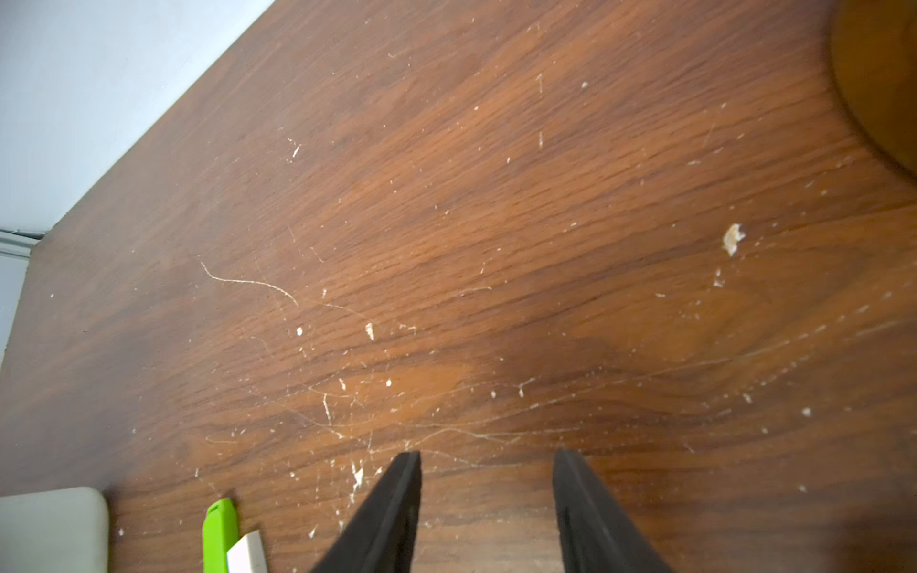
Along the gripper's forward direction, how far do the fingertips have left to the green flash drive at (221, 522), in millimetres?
Roughly 47 millimetres ahead of the tips.
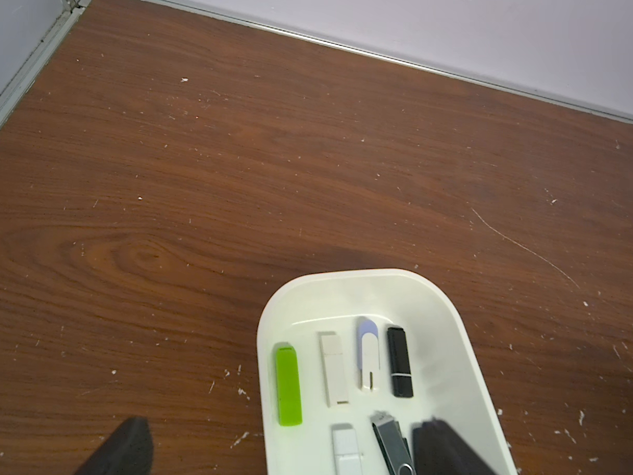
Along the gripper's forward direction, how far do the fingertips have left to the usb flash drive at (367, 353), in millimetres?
Roughly 166 millimetres ahead of the tips.
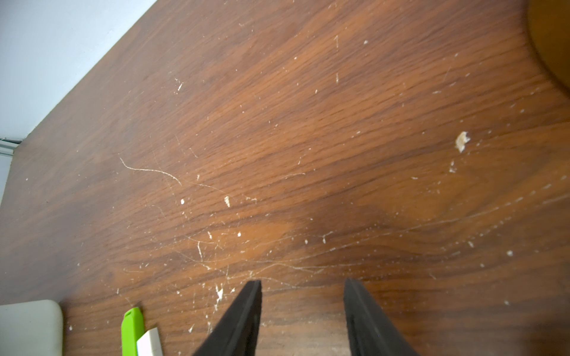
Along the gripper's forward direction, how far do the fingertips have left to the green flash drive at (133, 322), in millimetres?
Roughly 46 millimetres ahead of the tips.
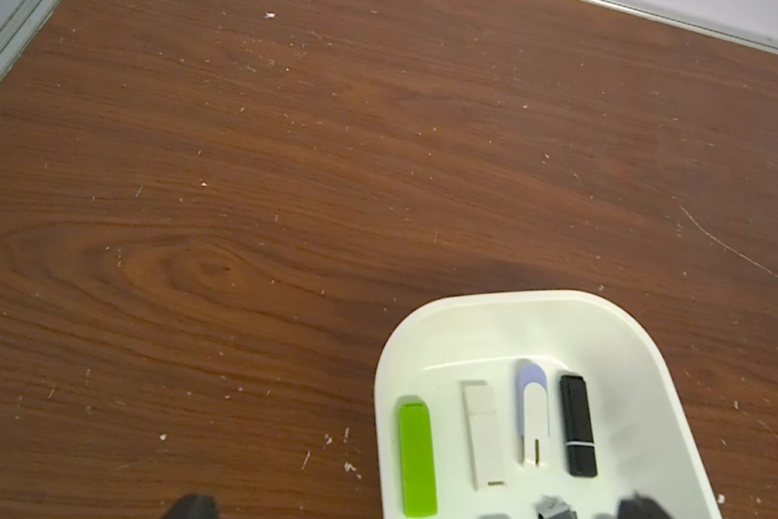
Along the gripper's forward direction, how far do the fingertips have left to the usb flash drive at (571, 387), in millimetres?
Roughly 183 millimetres ahead of the tips.
